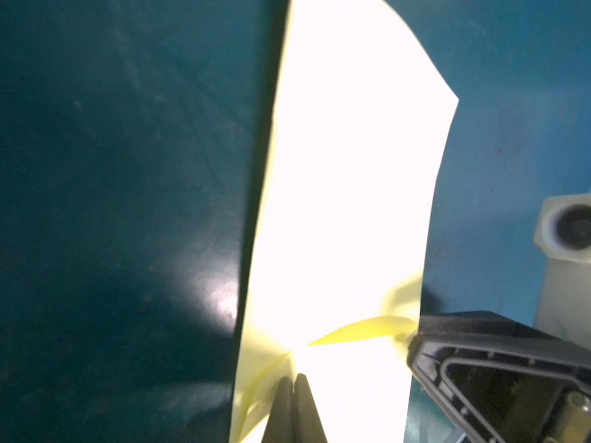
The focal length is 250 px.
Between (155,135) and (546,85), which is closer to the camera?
(155,135)

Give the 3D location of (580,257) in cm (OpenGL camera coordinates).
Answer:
(13.8, -1.6, -12.0)

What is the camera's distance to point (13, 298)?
0.169ft

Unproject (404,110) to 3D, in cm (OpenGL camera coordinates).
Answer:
(4.4, 4.2, -10.3)

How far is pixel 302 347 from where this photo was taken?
0.10m

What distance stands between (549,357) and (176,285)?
137 mm

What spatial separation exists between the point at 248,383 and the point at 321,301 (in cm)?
3.9

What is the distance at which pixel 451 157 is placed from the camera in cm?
13.5

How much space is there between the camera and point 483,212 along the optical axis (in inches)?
6.93

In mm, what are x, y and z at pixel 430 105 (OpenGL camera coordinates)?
(61, 48, -114)

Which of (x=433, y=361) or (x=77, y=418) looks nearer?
(x=77, y=418)

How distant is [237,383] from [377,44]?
121 mm

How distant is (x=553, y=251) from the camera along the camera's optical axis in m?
0.13

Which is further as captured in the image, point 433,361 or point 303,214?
point 433,361

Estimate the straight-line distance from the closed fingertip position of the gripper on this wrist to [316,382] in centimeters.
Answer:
2.0

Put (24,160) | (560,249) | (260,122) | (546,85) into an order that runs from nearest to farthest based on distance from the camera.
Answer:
(24,160) → (260,122) → (560,249) → (546,85)

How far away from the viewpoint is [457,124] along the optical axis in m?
0.13

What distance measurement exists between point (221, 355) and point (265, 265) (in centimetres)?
3.2

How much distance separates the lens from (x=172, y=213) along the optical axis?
6.6cm

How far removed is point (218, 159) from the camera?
0.07 metres

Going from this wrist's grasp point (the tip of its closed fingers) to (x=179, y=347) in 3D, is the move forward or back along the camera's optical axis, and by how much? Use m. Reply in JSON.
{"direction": "back", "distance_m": 0.018}

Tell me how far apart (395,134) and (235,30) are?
68mm

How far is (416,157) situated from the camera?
0.375 ft

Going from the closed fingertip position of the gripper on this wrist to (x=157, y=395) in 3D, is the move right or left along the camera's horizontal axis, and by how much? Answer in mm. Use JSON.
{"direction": "left", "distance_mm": 40}

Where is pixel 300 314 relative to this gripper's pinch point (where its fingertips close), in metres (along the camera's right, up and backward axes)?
(0.003, 0.021, -0.003)

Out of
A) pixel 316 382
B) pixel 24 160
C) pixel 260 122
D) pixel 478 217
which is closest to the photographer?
pixel 24 160
